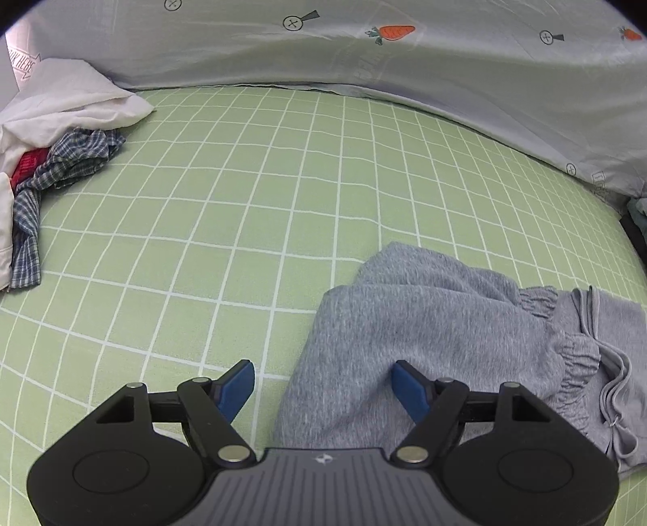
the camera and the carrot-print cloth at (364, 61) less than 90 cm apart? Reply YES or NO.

YES

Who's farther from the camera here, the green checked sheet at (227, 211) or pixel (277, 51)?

pixel (277, 51)

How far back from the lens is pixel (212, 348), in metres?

0.184 m

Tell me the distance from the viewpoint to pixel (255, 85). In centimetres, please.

38.2 cm

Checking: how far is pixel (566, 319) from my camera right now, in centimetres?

23.0 cm

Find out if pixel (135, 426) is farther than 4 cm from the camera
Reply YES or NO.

YES

